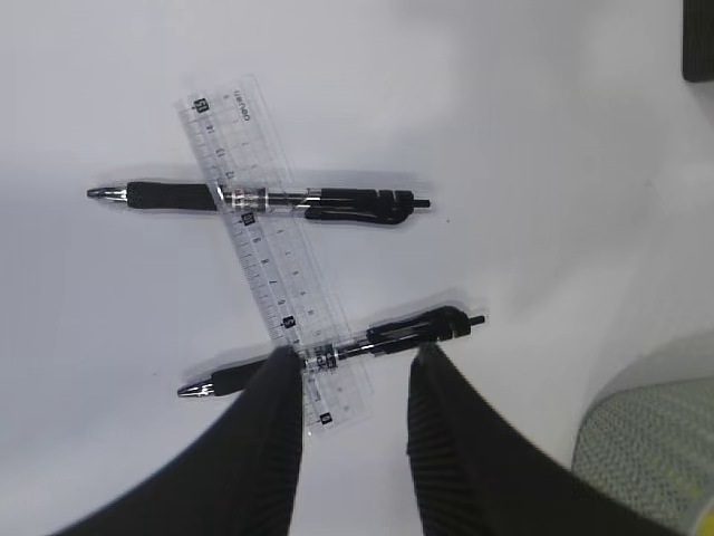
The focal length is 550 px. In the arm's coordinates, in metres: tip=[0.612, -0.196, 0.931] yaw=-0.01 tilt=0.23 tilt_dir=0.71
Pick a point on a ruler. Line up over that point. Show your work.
Ruler: at (273, 251)
Going straight down, the gripper lands at: (296, 224)
Error right in the image ≈ -0.011 m
Error up in the image ≈ -0.012 m
Image right, in the arm's axes = (cos(yaw), sin(yaw)) = (cos(-0.01), sin(-0.01)) = (1.000, -0.010)
Image up, in the arm's axes = (-sin(yaw), cos(yaw)) = (0.010, 1.000)
Move = error right × image right + error up × image up = -0.011 × (1.000, -0.010) + (-0.012) × (0.010, 1.000) = (-0.011, -0.012) m
Goal = tip + move = (0.612, -0.196) + (-0.011, -0.012) = (0.601, -0.208) m
Distance to move = √((-0.011)² + (-0.012)²) = 0.016 m
Already lined up (within 0.02 m)? 0.016 < 0.02, so yes
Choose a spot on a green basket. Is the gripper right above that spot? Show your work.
Green basket: at (653, 448)
Going straight down, the gripper lands at: (296, 224)
Error right in the image ≈ 0.144 m
Error up in the image ≈ -0.089 m
Image right, in the arm's axes = (cos(yaw), sin(yaw)) = (cos(-0.01), sin(-0.01)) = (1.000, -0.010)
Image up, in the arm's axes = (-sin(yaw), cos(yaw)) = (0.010, 1.000)
Move = error right × image right + error up × image up = 0.144 × (1.000, -0.010) + (-0.089) × (0.010, 1.000) = (0.143, -0.090) m
Goal = tip + move = (0.612, -0.196) + (0.143, -0.090) = (0.755, -0.286) m
Distance to move = √(0.143² + (-0.090)²) = 0.169 m
Lined up (within 0.02 m)? 0.169 ≥ 0.02, so no
